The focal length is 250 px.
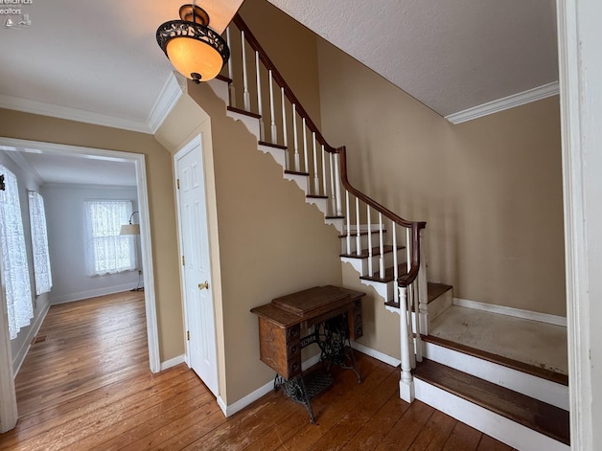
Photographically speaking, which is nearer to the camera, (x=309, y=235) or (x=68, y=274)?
(x=309, y=235)

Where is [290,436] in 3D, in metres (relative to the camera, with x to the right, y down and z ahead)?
(-0.07, 1.41, 1.64)

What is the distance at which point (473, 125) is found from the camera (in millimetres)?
2482

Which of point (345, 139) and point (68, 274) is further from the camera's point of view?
point (68, 274)

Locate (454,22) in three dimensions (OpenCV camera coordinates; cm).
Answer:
(79, -104, 125)

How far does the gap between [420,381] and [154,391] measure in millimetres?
2241

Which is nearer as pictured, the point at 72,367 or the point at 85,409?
the point at 85,409

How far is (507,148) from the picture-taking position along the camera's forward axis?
7.63 ft

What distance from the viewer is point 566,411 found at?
4.87ft

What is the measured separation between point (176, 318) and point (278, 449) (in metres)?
1.62

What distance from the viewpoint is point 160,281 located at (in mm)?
2502

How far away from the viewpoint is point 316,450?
1532 mm

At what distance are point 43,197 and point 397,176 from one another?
21.4 feet

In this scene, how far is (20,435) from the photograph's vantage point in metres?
1.79

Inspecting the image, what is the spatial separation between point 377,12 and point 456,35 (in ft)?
1.69

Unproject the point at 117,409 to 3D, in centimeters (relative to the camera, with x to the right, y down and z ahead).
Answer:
(-147, 148, 199)

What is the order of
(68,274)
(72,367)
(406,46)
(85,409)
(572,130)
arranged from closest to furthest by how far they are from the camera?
(572,130)
(406,46)
(85,409)
(72,367)
(68,274)

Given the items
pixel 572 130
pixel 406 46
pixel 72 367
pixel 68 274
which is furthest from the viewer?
pixel 68 274

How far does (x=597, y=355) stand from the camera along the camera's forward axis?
39cm

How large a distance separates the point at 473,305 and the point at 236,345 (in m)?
2.44

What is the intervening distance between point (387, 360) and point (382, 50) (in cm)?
250

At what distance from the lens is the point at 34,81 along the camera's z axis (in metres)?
1.65

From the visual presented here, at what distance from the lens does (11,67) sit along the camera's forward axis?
1.50m
